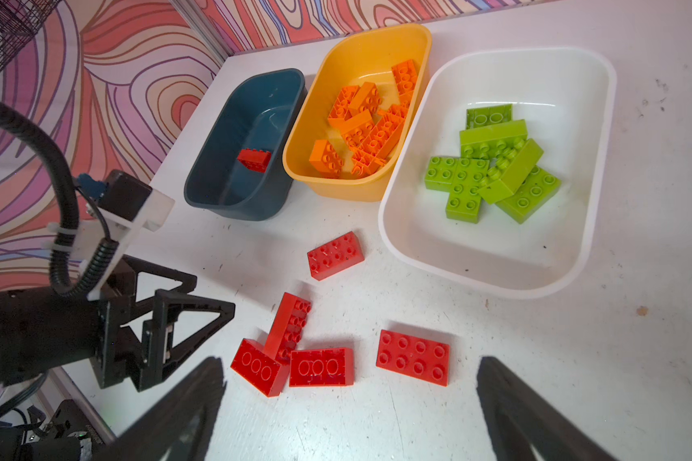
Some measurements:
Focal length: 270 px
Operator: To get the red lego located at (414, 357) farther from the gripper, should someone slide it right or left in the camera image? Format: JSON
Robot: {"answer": "right"}
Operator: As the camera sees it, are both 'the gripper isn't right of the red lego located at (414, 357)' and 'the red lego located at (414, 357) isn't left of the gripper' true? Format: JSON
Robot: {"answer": "yes"}
